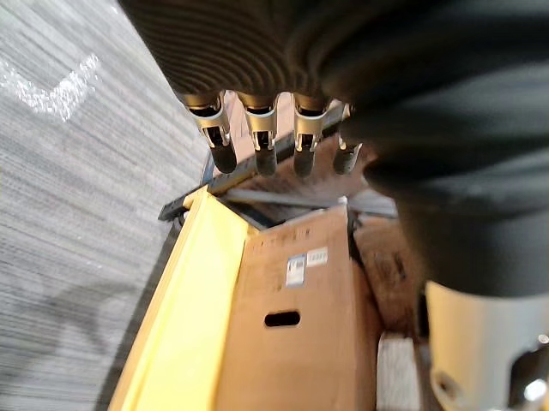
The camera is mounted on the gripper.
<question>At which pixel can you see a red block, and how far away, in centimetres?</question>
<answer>I can't spot any red block.</answer>
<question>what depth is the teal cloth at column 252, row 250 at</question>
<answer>There isn't a teal cloth in this view.</answer>
